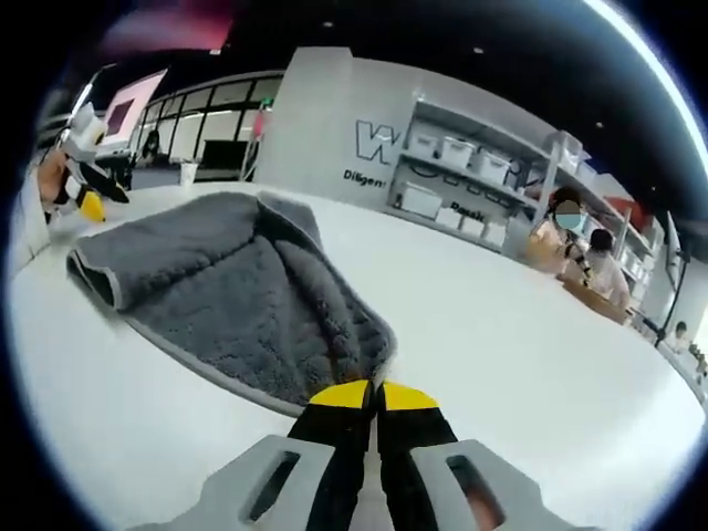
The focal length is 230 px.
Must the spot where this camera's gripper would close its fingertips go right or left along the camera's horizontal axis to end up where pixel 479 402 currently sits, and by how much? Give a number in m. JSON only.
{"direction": "right", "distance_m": 0.064}

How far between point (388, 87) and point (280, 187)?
182.4 cm

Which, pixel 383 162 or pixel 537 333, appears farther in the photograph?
pixel 383 162

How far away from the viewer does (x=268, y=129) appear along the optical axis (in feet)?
7.538

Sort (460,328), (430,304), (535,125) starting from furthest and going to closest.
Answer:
(535,125) > (430,304) > (460,328)

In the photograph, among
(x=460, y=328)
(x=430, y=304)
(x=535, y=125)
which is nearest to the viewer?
(x=460, y=328)

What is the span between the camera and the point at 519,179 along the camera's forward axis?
227.5 cm

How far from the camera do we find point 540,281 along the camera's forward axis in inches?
27.72

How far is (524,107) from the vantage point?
1.915 m

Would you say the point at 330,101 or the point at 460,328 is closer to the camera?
the point at 460,328

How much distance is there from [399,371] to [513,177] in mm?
3072

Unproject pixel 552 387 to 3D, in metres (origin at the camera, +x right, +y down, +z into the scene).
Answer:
(0.173, 0.105, 0.150)

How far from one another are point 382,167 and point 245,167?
1.664m

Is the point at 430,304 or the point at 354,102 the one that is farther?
the point at 354,102

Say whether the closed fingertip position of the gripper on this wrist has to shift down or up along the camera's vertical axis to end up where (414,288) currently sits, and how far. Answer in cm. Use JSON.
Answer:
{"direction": "up", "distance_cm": 4.0}

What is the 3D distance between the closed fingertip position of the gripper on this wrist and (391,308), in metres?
0.100

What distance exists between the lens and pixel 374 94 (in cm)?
217.2

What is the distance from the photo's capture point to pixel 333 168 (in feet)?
8.358

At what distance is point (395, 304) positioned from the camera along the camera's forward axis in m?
0.235

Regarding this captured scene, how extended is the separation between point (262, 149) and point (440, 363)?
3084mm

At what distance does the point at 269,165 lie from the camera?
248.8 cm

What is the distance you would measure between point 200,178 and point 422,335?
2726 mm

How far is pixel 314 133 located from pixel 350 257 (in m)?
2.701

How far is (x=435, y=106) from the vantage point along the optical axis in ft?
5.471

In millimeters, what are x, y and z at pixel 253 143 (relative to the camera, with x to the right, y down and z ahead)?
(-1347, -1577, 2212)

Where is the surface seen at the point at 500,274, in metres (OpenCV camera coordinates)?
(0.350, -0.003, 0.549)

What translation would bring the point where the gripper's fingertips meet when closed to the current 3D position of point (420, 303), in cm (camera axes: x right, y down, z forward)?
(4.7, -2.5, 12.4)
